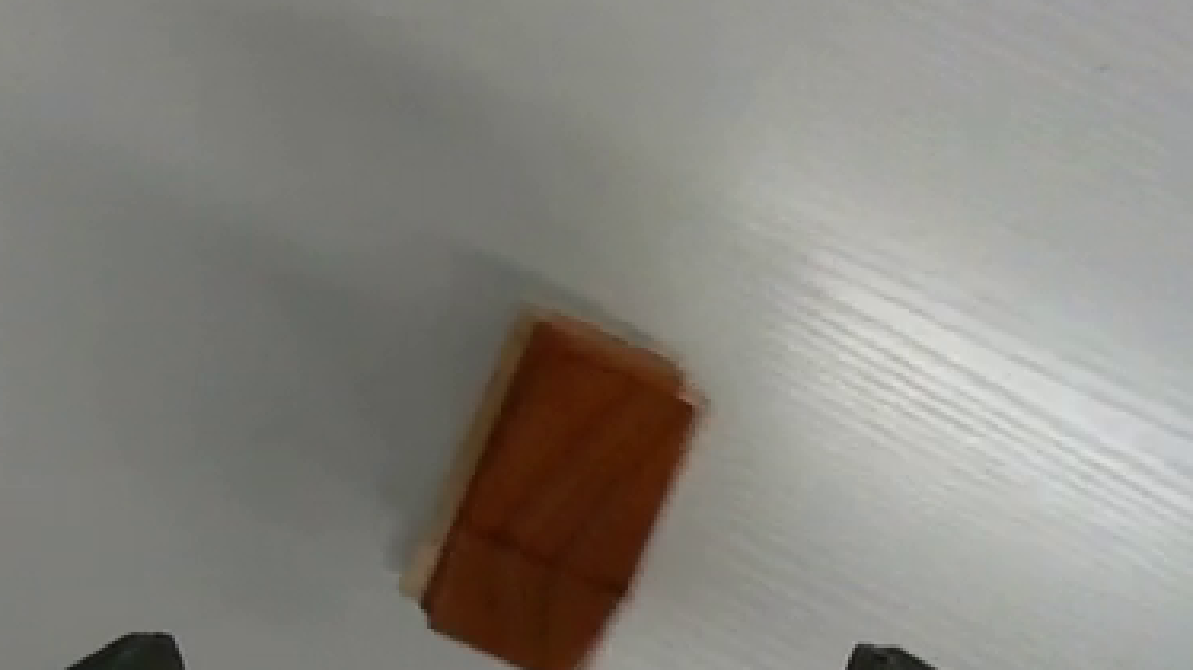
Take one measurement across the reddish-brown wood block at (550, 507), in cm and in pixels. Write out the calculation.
Actual size ≈ 6.3 cm
Opposite edges: (489, 653), (621, 342)
Size in pixels = √((621 - 489)² + (653 - 342)²) = 338 px
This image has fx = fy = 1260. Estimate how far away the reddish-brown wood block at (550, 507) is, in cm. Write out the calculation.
Depth = focal length · actual size / size in pixels = 1260 · 6.3 / 338 = 23.5 cm
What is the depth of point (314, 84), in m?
0.290
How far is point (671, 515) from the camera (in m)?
0.304
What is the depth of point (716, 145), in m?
0.285
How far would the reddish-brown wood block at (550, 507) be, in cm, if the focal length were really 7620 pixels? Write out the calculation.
Depth = focal length · actual size / size in pixels = 7620 · 6.3 / 338 = 142.0 cm
